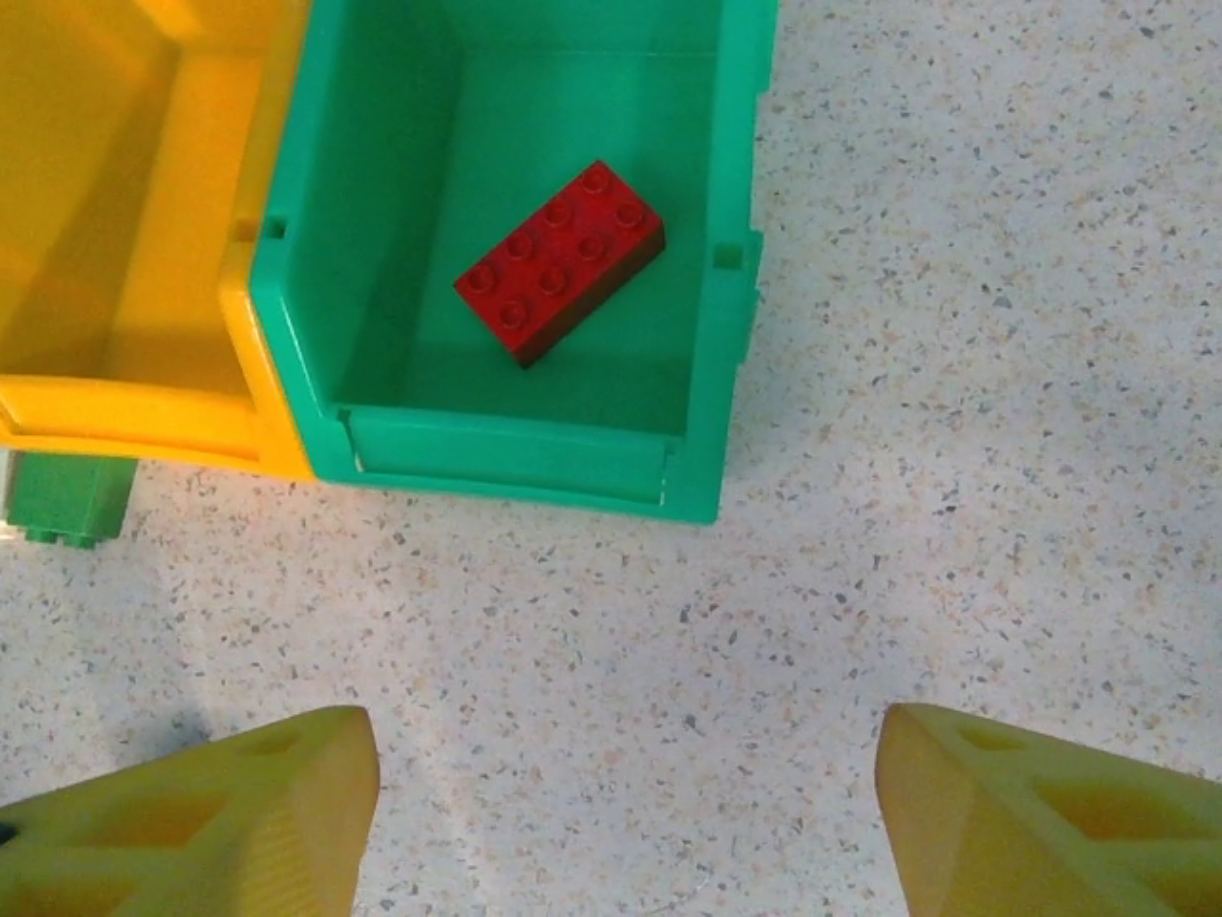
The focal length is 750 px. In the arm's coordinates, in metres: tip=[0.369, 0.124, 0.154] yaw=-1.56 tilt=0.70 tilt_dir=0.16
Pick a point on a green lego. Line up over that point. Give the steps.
Green lego: at (69, 497)
Spot straight below the gripper: (683, 681)
Gap right in the image ≈ -0.206 m
Gap up in the image ≈ 0.061 m
Image right, in the arm's axes = (cos(yaw), sin(yaw)) = (cos(-1.56), sin(-1.56)) = (0.011, -1.000)
Image up, in the arm's axes = (-sin(yaw), cos(yaw)) = (1.000, 0.011)
Move = gap right × image right + gap up × image up = -0.206 × (0.011, -1.000) + 0.061 × (1.000, 0.011) = (0.059, 0.207) m
New position = tip + move = (0.369, 0.124) + (0.059, 0.207) = (0.428, 0.331) m
Distance to move = √(0.059² + 0.207²) = 0.215 m
Lined up before moving (within 0.02 m)? 0.215 ≥ 0.02, so no
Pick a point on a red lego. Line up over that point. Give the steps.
Red lego: at (596, 234)
Spot straight below the gripper: (683, 681)
Gap right in the image ≈ -0.021 m
Gap up in the image ≈ 0.137 m
Image right, in the arm's axes = (cos(yaw), sin(yaw)) = (cos(-1.56), sin(-1.56)) = (0.011, -1.000)
Image up, in the arm's axes = (-sin(yaw), cos(yaw)) = (1.000, 0.011)
Move = gap right × image right + gap up × image up = -0.021 × (0.011, -1.000) + 0.137 × (1.000, 0.011) = (0.137, 0.023) m
New position = tip + move = (0.369, 0.124) + (0.137, 0.023) = (0.506, 0.147) m
Distance to move = √(0.137² + 0.023²) = 0.139 m
Lined up before moving (within 0.02 m)? 0.139 ≥ 0.02, so no
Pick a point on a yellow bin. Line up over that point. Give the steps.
Yellow bin: at (142, 106)
Spot straight below the gripper: (683, 681)
Gap right in the image ≈ -0.199 m
Gap up in the image ≈ 0.214 m
Image right, in the arm's axes = (cos(yaw), sin(yaw)) = (cos(-1.56), sin(-1.56)) = (0.011, -1.000)
Image up, in the arm's axes = (-sin(yaw), cos(yaw)) = (1.000, 0.011)
Move = gap right × image right + gap up × image up = -0.199 × (0.011, -1.000) + 0.214 × (1.000, 0.011) = (0.212, 0.201) m
New position = tip + move = (0.369, 0.124) + (0.212, 0.201) = (0.581, 0.325) m
Distance to move = √(0.212² + 0.201²) = 0.292 m
Lined up before moving (within 0.02 m)? 0.292 ≥ 0.02, so no
